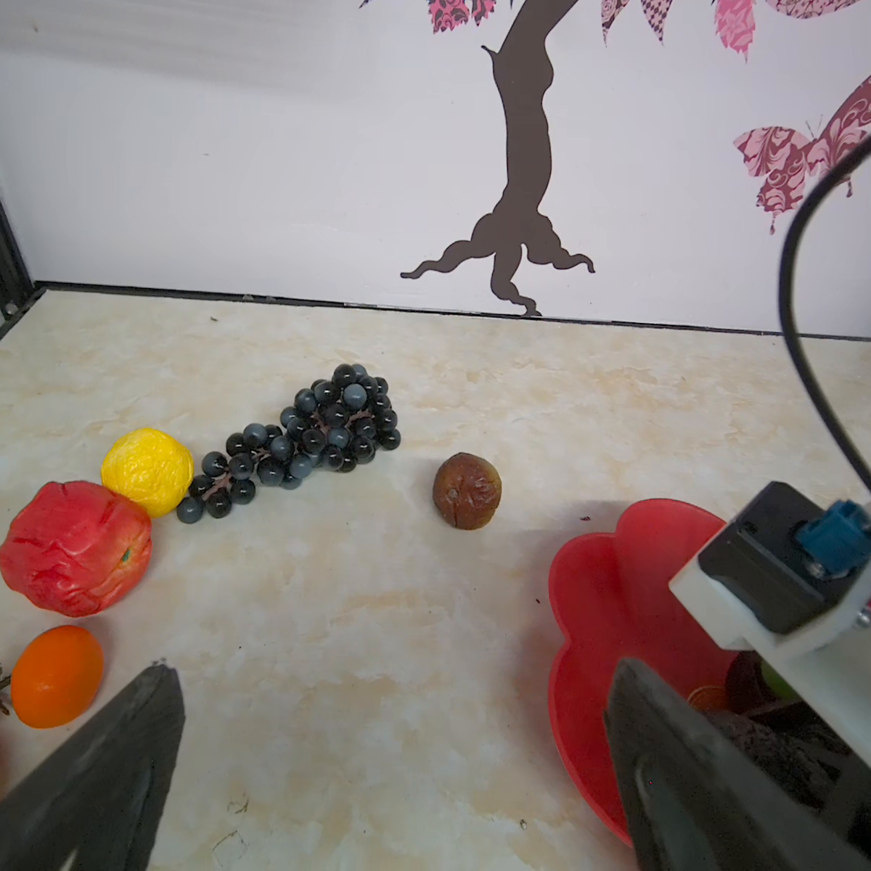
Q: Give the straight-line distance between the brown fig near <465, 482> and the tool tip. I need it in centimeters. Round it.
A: 26
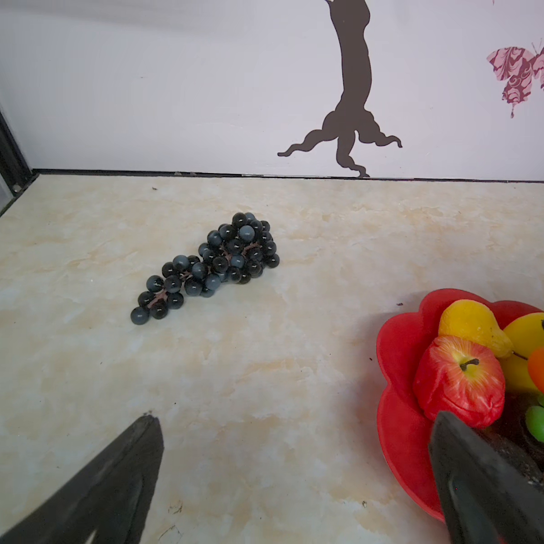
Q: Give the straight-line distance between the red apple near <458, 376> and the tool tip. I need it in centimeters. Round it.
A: 20
